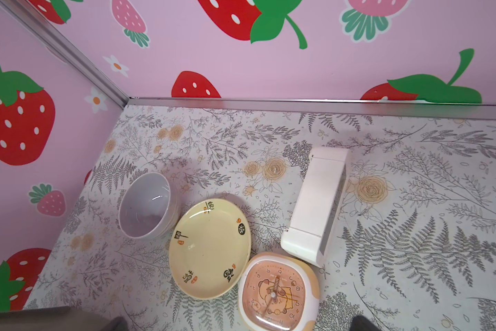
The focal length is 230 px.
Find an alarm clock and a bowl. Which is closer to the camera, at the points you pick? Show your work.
Alarm clock: at (278, 286), depth ≈ 30.1 cm
Bowl: at (149, 202), depth ≈ 44.2 cm
Compare the depths: 30.1 < 44.2
Closer: alarm clock
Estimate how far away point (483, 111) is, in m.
0.30
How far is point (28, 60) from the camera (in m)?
0.52
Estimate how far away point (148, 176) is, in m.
0.42
